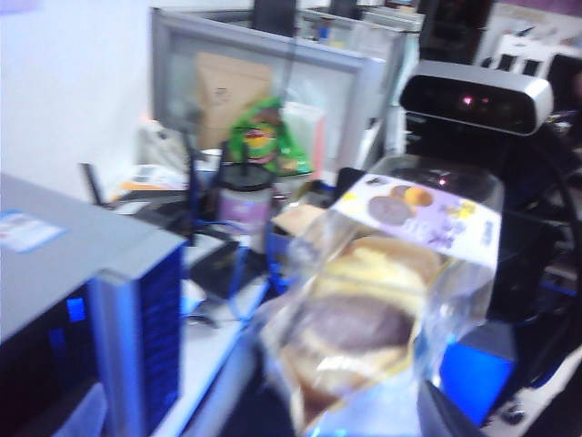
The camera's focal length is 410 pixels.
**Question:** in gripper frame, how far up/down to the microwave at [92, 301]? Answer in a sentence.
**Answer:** It's 15.3 cm down.

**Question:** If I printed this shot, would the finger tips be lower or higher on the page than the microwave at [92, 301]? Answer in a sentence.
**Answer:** In the shot, the finger tips appear lower than the microwave at [92, 301].

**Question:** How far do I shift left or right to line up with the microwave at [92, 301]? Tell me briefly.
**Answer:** Roughly 16.9 cm left for the microwave at [92, 301].

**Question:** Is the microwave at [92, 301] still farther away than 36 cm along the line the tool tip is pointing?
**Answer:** nope

